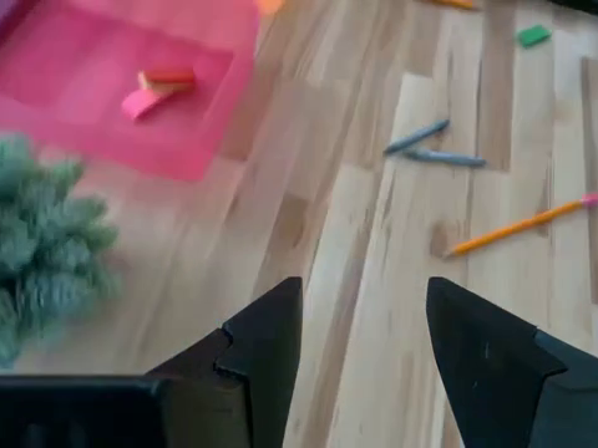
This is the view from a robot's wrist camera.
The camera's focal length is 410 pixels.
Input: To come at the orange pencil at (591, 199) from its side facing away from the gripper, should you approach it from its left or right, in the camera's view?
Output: right
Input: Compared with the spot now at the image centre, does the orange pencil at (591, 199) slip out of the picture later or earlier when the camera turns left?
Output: earlier
